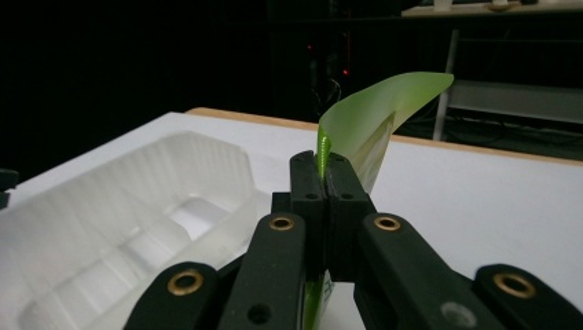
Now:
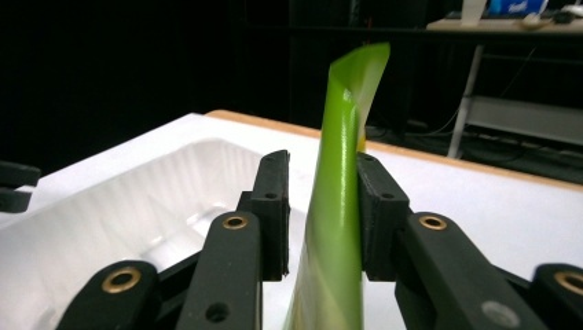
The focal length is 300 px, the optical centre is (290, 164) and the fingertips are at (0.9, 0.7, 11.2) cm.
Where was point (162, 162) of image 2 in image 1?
[134, 156]
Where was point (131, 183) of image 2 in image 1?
[104, 177]
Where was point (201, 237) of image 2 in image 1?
[179, 226]
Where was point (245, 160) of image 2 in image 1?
[215, 150]
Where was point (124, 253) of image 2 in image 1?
[102, 245]
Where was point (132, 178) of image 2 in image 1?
[105, 172]
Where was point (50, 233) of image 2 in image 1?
[27, 228]
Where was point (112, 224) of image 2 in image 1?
[88, 218]
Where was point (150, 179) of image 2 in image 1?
[123, 173]
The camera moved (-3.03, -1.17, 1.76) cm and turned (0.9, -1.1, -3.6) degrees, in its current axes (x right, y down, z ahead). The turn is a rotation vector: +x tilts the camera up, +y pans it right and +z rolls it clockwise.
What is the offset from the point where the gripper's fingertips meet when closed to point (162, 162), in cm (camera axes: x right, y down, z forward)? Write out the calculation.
In image 1: (134, 156)
Lens distortion: small
Without the rotation = (134, 156) rotated by (-0.9, 1.1, 3.6) degrees = (142, 151)
Disparity in x = 142 - 162 = -20 px
Pixels from centre = 142 - 290 = -148 px
Depth = (focal length * move right - pixels from centre * move ahead) / disparity = (300 * (-3.03) - (-148) * 1.76) / (-20) = (-909 - (-260.48)) / (-20) = -648.52 / (-20) = 32.4 cm
Right of the camera = (x - centre x) * depth / focal length = (162 - 290) * 32.4 / 300 = -13.8 cm
Down from the camera = (y - centre y) * depth / focal length = (162 - 164) * 32.4 / 300 = -0.2 cm
From the fingertips = (right, down, depth) - fingertips = (-13.8, -0.2, 32.4) - (0.9, 0.7, 11.2) = (-14.7, -0.9, 21.2) cm
Between the fingers? no
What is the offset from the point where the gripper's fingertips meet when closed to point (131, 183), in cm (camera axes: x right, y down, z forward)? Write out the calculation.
In image 1: (104, 177)
Lens distortion: small
Without the rotation = (104, 177) rotated by (-0.9, 1.1, 3.6) degrees = (111, 170)
Disparity in x = 111 - 131 = -20 px
Pixels from centre = 111 - 290 = -179 px
Depth = (focal length * move right - pixels from centre * move ahead) / disparity = (300 * (-3.03) - (-179) * 1.76) / (-20) = (-909 - (-315.04)) / (-20) = -593.96 / (-20) = 29.7 cm
Right of the camera ~ -15.9 cm
Down from the camera ~ 1.9 cm
From the fingertips = (right, down, depth) - fingertips = (-15.9, 1.9, 29.7) - (0.9, 0.7, 11.2) = (-16.8, 1.2, 18.5) cm
Between the fingers? no
